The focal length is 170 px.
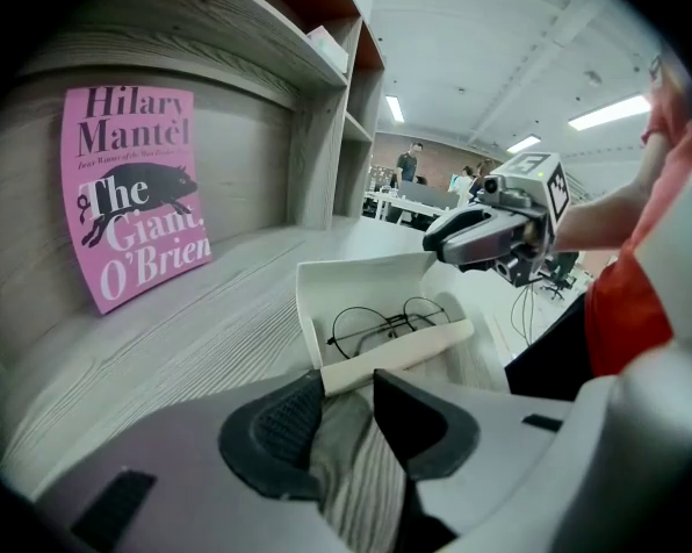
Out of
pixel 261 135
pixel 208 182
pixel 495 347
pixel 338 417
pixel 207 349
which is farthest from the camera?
pixel 261 135

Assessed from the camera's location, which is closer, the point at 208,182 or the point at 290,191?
the point at 208,182

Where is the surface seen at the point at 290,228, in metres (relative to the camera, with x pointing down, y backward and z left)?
(-0.117, -0.404, 0.133)

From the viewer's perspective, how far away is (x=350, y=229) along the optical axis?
18.32 inches

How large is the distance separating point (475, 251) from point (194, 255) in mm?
330

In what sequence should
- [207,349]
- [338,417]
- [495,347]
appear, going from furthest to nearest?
[495,347] > [207,349] > [338,417]

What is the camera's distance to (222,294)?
166 mm

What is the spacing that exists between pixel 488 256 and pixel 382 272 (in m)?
0.105

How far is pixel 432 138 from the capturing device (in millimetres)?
3304

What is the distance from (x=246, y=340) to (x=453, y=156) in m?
5.091

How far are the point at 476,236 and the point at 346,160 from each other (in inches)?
22.30

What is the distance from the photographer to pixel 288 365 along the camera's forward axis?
115mm

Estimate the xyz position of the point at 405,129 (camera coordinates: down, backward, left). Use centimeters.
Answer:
(-357.4, -340.0, -144.4)

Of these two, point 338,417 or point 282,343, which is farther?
point 282,343

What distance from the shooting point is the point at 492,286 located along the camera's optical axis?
0.300m

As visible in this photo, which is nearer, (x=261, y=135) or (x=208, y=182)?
(x=208, y=182)

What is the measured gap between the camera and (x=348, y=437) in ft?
0.259

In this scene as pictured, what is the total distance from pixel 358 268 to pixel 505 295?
334 mm

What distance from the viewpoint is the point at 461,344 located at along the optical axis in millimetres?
154

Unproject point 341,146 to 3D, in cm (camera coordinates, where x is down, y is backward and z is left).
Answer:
(-45.4, -53.2, 1.4)

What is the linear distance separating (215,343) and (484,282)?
1.440 ft

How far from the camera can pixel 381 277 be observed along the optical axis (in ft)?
0.532

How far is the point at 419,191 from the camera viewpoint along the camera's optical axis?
1.993 meters
